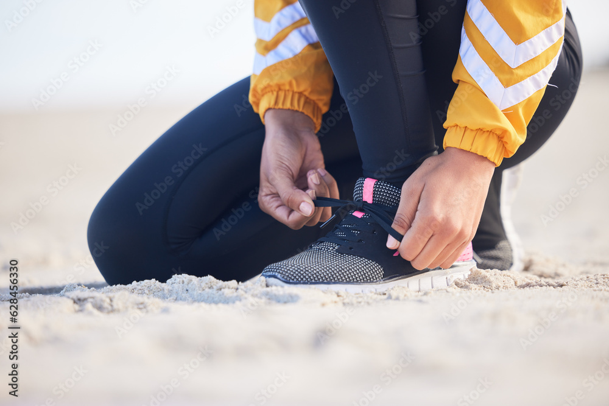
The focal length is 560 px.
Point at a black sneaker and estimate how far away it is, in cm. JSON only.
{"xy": [362, 249], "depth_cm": 63.8}
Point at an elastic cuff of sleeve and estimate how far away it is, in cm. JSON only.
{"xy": [290, 105], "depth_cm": 78.4}
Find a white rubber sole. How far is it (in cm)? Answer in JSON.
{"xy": [408, 282], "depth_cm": 64.9}
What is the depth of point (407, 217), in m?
0.61
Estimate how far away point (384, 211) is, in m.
0.64
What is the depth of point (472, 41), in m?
0.60
